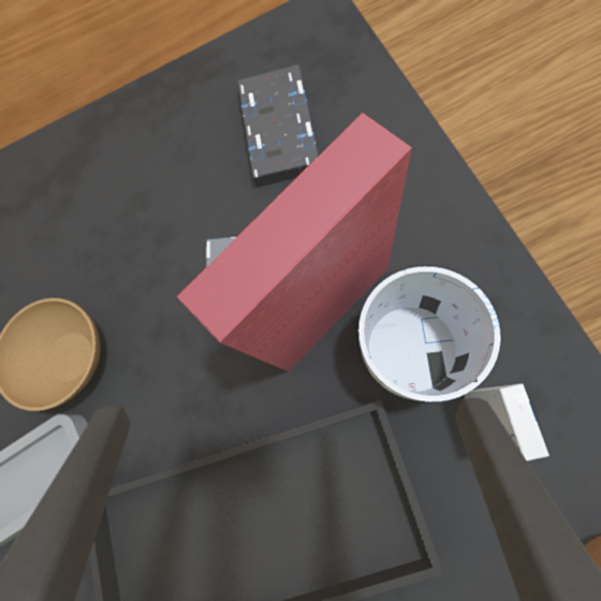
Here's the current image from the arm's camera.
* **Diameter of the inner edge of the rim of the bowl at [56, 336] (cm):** 9.3
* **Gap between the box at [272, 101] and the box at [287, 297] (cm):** 8.9
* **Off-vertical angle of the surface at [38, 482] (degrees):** 90
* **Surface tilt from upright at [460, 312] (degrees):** 3
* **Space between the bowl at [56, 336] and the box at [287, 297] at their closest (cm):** 14.0
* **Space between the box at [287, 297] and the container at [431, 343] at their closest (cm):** 1.9
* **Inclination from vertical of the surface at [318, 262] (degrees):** 0
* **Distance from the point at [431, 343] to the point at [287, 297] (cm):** 18.0
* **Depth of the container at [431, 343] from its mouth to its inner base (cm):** 8.5
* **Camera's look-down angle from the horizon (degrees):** 73
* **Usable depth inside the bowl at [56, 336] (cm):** 3.3
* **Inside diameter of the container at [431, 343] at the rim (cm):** 8.1
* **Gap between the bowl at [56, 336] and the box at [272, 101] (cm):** 19.7
